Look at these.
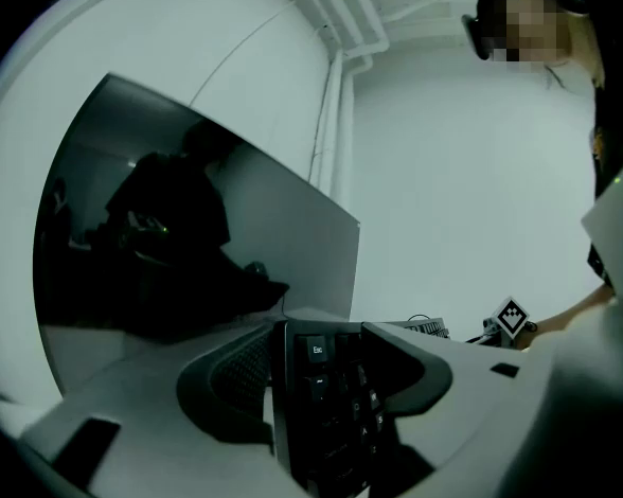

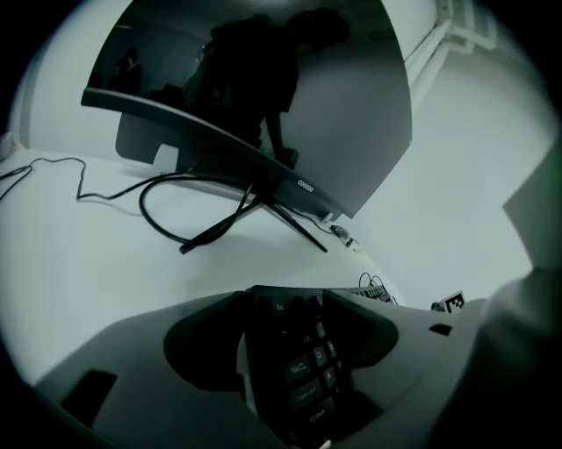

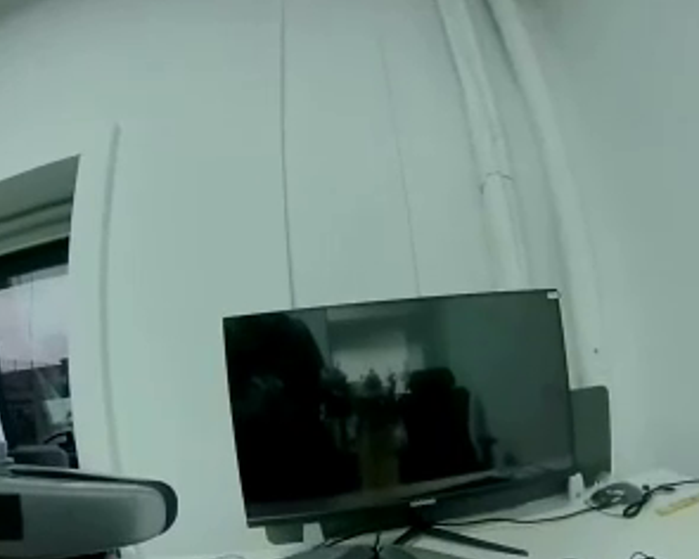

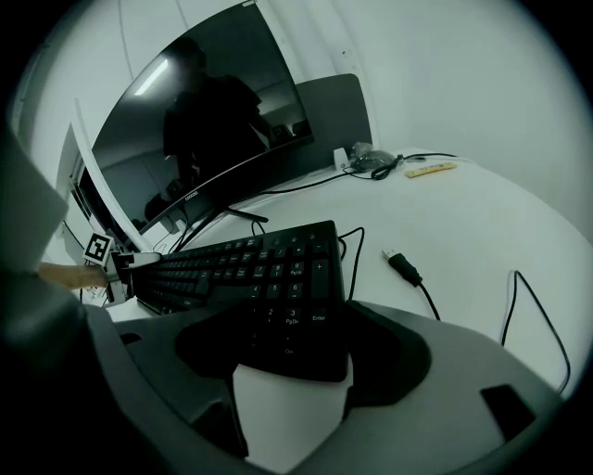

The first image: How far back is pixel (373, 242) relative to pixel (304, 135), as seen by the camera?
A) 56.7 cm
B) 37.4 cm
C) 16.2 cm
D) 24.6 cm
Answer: D)
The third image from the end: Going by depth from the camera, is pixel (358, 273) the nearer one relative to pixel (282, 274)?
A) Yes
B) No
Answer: B)
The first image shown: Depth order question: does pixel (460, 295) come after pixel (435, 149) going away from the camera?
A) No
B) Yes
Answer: A)
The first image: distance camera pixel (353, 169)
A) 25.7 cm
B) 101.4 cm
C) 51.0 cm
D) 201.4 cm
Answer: B)
